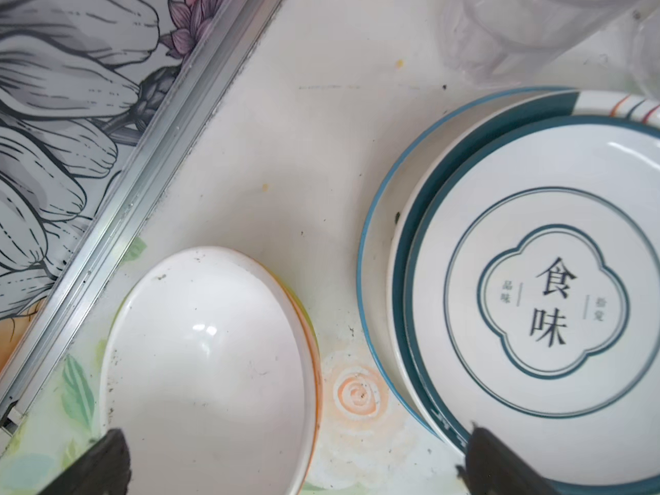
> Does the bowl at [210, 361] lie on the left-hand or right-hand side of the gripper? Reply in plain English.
Left, no doubt.
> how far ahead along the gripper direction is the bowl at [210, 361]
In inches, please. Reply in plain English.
Around 3.5 in to go.
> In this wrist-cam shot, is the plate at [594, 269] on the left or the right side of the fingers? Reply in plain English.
My answer: right.
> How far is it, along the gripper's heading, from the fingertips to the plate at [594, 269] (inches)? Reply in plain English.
Around 4.0 in to go.
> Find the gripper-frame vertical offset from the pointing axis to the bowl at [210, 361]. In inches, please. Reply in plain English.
Move the gripper 1.9 in down.
